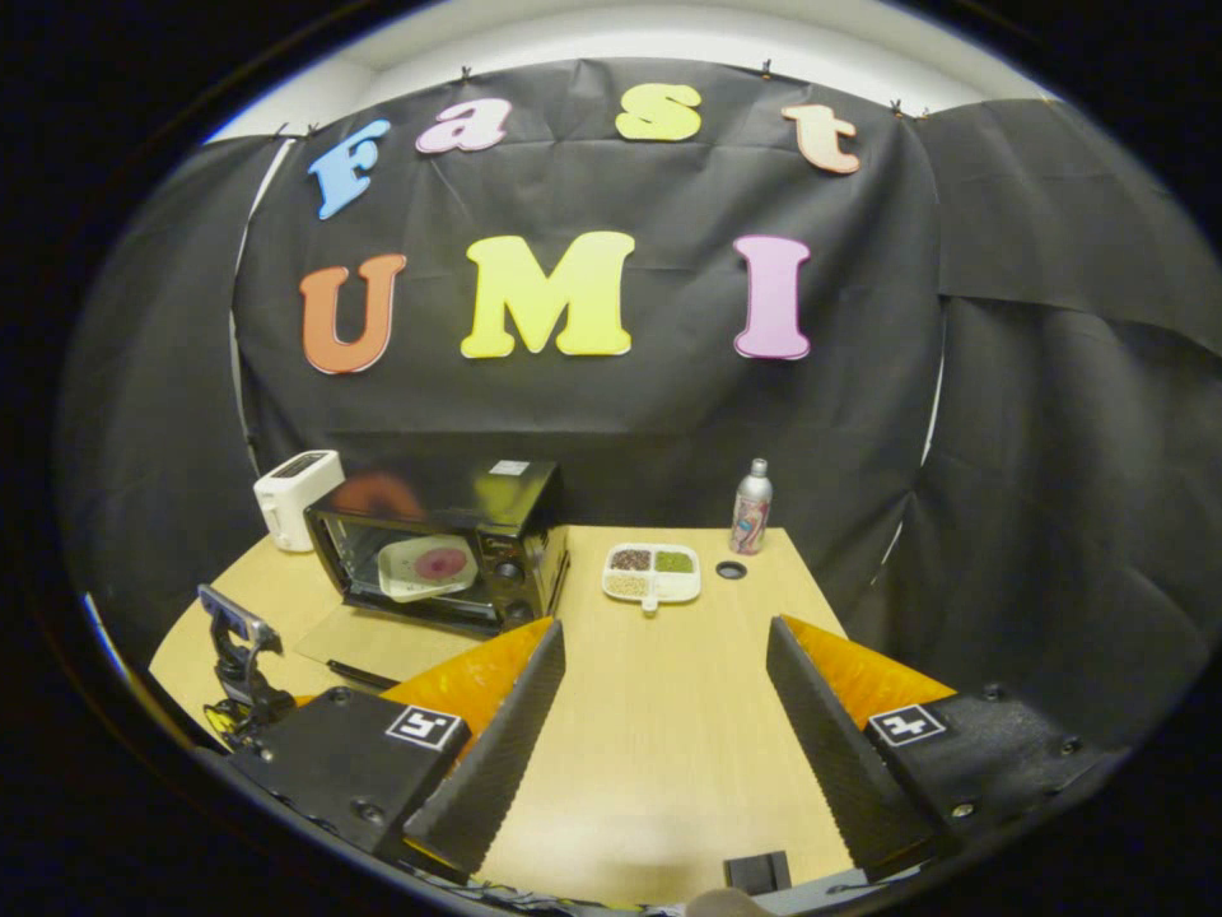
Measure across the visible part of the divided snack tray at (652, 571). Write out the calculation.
True size ≈ 15.5 cm
Edges: (602, 577), (699, 577)
Apparent size = 699 - 602 = 97 px
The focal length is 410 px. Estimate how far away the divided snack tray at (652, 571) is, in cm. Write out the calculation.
Depth = focal length · true size / apparent size = 410 · 15.5 / 97 = 65.5 cm
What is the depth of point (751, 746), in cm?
33.0
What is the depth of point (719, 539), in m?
0.765
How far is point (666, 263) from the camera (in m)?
0.720
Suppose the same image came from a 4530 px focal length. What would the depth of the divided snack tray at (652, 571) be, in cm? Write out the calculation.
Depth = focal length · true size / apparent size = 4530 · 15.5 / 97 = 723.9 cm
